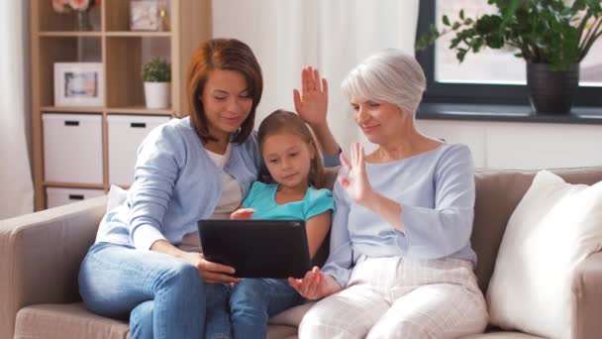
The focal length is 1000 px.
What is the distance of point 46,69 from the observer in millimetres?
4312

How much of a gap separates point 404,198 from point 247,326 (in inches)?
19.2

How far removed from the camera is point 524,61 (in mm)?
4141

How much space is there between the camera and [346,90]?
2.48 metres

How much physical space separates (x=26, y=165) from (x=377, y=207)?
2434mm

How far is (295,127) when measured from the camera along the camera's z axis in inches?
102

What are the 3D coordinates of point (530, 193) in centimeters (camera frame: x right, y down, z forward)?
(57, 6, 247)

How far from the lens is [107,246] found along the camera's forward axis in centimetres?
257

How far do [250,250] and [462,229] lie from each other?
0.49 m

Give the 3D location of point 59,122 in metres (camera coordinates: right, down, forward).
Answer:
(-1.03, -0.20, 4.26)

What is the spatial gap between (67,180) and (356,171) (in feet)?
7.63

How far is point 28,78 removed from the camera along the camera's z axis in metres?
4.40

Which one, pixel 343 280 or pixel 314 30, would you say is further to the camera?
pixel 314 30

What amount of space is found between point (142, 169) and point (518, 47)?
170 cm

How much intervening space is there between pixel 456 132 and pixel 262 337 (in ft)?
5.89

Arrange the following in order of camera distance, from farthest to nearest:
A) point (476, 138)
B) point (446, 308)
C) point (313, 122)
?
point (476, 138)
point (313, 122)
point (446, 308)

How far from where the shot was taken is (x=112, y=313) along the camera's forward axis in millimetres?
2451

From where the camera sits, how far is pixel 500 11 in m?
3.61

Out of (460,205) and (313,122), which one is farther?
(313,122)

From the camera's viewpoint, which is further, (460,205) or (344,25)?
(344,25)

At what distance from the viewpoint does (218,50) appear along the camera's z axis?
2582 millimetres

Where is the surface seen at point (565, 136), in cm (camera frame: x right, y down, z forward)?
(97, -12, 367)

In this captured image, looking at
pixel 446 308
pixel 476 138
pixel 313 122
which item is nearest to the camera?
pixel 446 308
